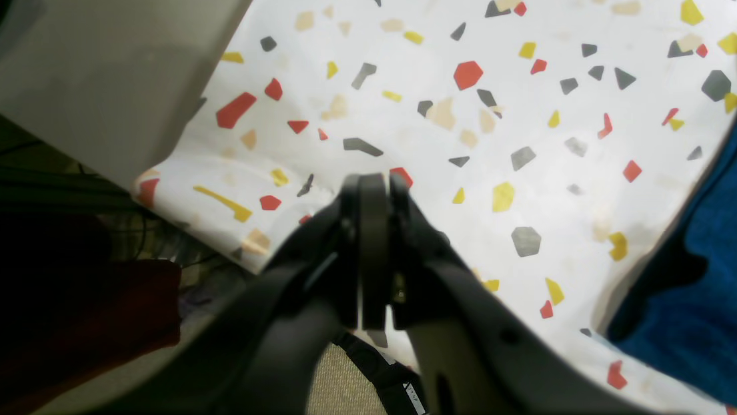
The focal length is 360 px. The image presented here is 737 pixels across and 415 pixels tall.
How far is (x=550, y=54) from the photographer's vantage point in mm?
171

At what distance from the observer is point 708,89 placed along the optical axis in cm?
16.3

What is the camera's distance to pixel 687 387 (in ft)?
0.522

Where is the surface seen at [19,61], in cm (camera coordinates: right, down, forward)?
(-18.9, -7.9, 19.5)

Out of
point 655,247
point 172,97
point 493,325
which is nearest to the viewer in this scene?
point 493,325

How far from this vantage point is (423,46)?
0.578 ft

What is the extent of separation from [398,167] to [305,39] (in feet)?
0.248

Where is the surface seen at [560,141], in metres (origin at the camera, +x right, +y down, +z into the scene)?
(0.090, -0.031, 0.169)

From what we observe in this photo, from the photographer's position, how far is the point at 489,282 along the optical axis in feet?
0.554

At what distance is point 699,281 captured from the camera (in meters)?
0.147

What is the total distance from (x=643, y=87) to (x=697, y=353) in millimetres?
121

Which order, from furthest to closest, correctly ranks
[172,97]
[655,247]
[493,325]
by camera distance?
[172,97] > [655,247] > [493,325]

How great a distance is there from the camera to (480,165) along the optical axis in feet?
0.566

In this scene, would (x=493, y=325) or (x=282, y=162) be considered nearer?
(x=493, y=325)

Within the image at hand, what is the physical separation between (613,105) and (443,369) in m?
0.155

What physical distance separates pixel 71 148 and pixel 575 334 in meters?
0.269

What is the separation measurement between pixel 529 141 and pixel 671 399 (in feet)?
0.440

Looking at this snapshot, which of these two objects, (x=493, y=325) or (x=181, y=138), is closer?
(x=493, y=325)

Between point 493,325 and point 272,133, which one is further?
point 272,133

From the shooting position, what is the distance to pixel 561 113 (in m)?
0.170

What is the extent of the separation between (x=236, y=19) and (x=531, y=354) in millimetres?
201

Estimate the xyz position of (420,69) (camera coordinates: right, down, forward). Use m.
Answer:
(0.025, -0.066, 0.176)

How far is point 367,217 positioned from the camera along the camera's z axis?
0.333 ft
